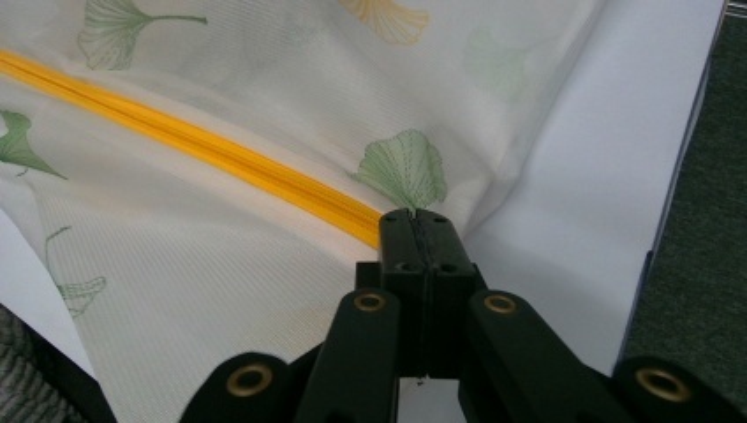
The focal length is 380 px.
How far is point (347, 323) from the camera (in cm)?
6.4
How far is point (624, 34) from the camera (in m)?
0.181
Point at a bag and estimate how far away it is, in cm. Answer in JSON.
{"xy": [265, 80], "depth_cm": 19.5}
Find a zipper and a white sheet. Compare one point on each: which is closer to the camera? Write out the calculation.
Zipper: at (219, 159), depth ≈ 18.5 cm
White sheet: at (598, 177), depth ≈ 15.6 cm
Comparison: 15.6 < 18.5
Answer: white sheet
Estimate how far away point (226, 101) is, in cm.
20.0
